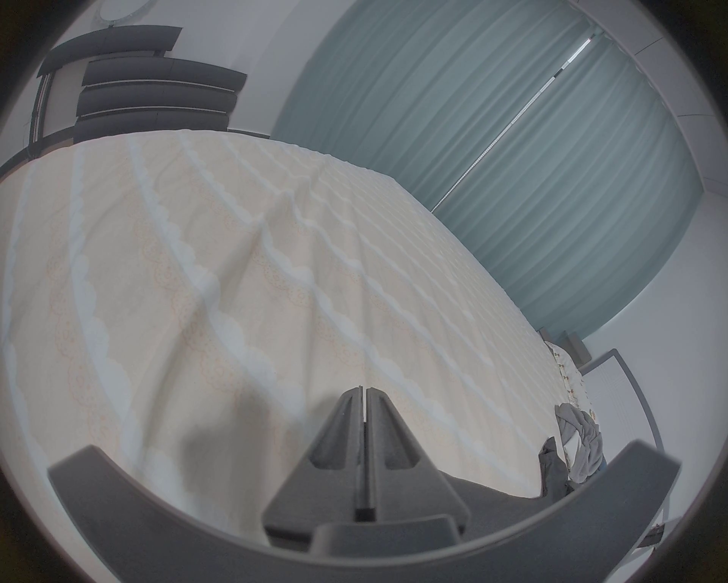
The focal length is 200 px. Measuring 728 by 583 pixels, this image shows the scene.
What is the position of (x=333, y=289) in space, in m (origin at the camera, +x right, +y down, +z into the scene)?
(-0.027, -0.002, 0.180)

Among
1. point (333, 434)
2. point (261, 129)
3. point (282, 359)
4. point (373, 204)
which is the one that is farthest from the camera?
point (261, 129)

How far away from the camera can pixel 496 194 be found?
104.5cm

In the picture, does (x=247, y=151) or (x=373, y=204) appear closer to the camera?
(x=247, y=151)

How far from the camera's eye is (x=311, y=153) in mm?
454

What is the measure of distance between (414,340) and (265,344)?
150mm

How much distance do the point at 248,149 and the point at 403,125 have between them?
1299 mm

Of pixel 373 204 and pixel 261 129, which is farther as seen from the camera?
pixel 261 129

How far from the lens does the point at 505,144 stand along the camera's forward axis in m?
0.888

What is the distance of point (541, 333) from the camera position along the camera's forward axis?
124.5 centimetres

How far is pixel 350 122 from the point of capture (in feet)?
3.919

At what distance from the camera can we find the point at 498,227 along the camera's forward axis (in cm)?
112.0

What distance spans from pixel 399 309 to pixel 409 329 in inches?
0.99

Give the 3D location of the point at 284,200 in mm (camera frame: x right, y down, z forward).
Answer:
(-100, -118, 228)

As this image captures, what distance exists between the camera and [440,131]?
1017mm

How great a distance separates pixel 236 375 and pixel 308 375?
43 millimetres

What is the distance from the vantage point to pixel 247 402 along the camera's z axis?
0.286 feet

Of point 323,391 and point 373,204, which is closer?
point 323,391

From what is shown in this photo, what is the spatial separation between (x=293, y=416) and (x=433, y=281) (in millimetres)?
308

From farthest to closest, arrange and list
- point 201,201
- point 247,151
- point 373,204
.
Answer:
point 373,204 → point 247,151 → point 201,201

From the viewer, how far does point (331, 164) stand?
18.83 inches

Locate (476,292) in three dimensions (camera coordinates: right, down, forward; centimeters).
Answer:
(31.5, 0.1, 49.7)

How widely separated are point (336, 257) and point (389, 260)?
10.2 cm
